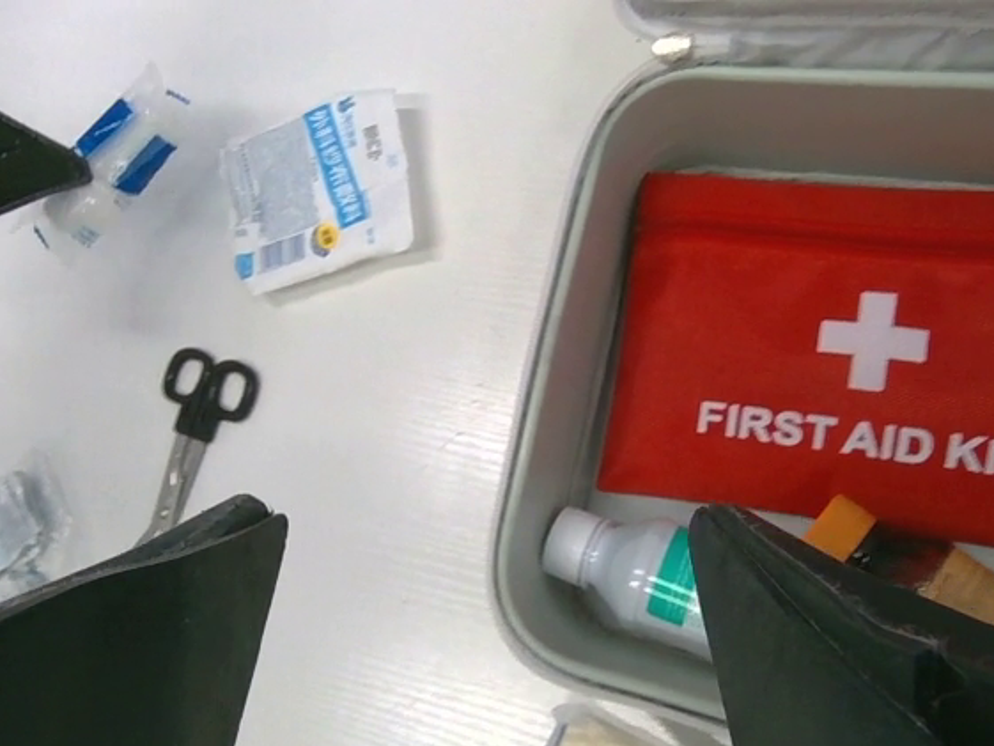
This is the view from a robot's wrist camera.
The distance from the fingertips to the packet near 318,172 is 30.3 centimetres.
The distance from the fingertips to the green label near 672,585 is 14.7 centimetres.
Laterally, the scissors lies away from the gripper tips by 16.0 centimetres left.
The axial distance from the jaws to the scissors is 19.6 centimetres.
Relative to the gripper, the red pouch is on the right.
